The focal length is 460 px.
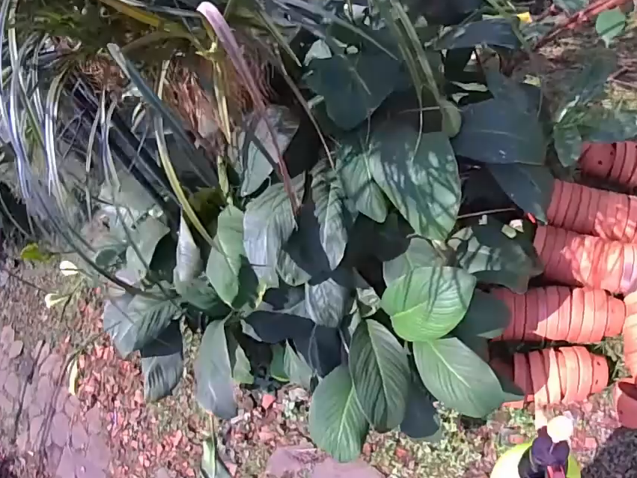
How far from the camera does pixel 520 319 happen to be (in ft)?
4.082

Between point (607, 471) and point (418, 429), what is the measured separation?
61.1cm

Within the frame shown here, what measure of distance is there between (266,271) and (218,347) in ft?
0.659

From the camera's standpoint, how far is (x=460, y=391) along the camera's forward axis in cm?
103.3

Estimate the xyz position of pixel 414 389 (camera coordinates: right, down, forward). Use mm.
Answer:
(238, 390, 1134)

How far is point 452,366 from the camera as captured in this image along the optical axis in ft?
3.458

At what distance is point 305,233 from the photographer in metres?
1.129

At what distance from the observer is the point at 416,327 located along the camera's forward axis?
3.427 feet

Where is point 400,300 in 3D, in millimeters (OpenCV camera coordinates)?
(189, 142, 1053)

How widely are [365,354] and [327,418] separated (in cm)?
18.7

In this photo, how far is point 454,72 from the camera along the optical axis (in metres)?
1.358

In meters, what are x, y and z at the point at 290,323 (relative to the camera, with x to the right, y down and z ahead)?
(-0.078, 0.223, 1.225)

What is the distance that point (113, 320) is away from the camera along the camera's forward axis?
1.392 m

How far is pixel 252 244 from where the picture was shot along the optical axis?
1.073 meters

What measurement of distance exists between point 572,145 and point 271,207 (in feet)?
2.599

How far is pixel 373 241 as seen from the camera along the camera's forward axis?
118.5cm
